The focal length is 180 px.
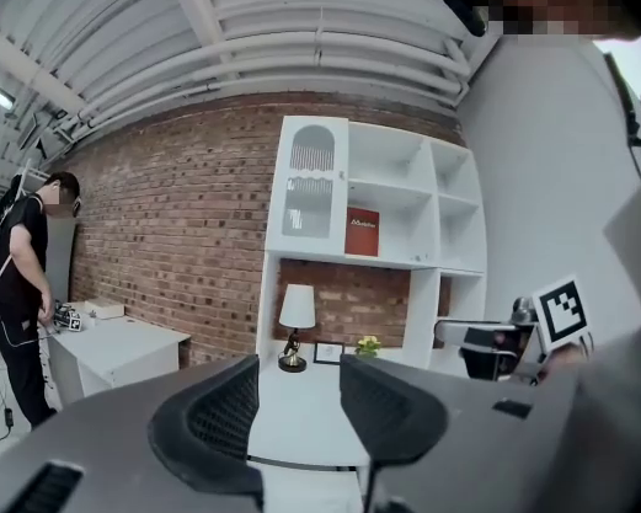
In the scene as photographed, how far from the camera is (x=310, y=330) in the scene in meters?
0.97

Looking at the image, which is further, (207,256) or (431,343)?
(207,256)

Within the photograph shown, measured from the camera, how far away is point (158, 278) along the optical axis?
0.97 m

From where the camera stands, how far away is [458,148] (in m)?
0.83

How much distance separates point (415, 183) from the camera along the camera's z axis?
93.1 centimetres

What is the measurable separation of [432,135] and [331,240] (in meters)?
1.30

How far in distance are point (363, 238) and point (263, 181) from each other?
0.69 meters

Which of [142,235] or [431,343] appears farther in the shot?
[142,235]

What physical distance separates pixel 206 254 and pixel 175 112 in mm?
1454

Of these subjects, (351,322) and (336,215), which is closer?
(336,215)

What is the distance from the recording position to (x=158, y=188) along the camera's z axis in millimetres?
1045

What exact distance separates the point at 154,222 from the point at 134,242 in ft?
0.79

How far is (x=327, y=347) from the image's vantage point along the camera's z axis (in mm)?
876

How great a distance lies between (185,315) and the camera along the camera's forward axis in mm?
951

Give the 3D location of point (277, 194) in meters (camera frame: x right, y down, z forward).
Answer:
(-0.170, -0.249, 0.715)

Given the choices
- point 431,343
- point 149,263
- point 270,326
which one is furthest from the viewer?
point 149,263

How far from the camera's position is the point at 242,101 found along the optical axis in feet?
3.86

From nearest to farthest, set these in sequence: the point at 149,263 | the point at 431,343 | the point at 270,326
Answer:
the point at 431,343 → the point at 270,326 → the point at 149,263

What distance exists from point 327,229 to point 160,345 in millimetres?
1038

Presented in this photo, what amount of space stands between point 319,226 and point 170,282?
1.03 metres

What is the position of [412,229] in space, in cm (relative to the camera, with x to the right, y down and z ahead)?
(48.7, -14.3, 94.0)

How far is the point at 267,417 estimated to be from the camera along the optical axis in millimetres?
415

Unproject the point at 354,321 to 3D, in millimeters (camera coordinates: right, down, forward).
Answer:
(194, 359, 993)
